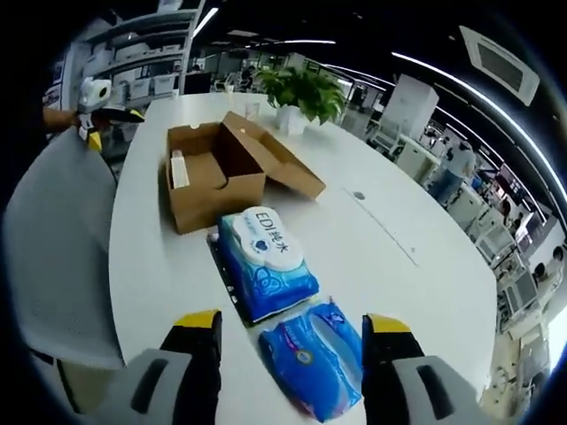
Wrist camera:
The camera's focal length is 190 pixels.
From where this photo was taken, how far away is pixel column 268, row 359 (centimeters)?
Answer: Maybe 18.4 cm.
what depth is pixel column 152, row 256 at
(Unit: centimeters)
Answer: Depth: 22.6 cm.
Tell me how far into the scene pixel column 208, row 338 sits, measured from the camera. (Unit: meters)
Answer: I'd say 0.074 m.
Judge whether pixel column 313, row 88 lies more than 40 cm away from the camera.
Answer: yes
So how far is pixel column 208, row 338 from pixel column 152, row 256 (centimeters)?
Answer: Somewhere around 23.0 cm.
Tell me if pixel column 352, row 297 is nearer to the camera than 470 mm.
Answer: yes
